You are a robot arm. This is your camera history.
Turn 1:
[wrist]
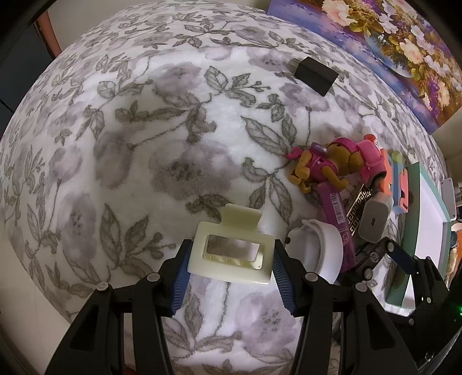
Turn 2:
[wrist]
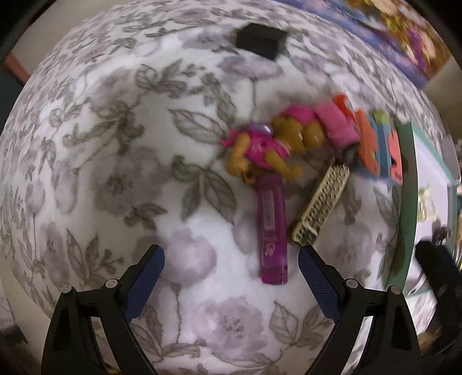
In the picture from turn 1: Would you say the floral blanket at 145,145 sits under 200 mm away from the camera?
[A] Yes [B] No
A

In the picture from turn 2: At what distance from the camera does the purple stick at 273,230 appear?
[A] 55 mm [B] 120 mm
B

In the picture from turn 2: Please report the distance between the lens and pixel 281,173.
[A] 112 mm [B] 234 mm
A

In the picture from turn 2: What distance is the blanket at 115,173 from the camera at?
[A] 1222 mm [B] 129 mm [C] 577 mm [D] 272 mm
B

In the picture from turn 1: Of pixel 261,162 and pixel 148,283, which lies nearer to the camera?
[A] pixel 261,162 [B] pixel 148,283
B

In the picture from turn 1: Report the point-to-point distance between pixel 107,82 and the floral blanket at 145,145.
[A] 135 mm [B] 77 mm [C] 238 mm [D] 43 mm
A

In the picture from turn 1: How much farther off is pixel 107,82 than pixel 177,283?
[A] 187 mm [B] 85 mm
B

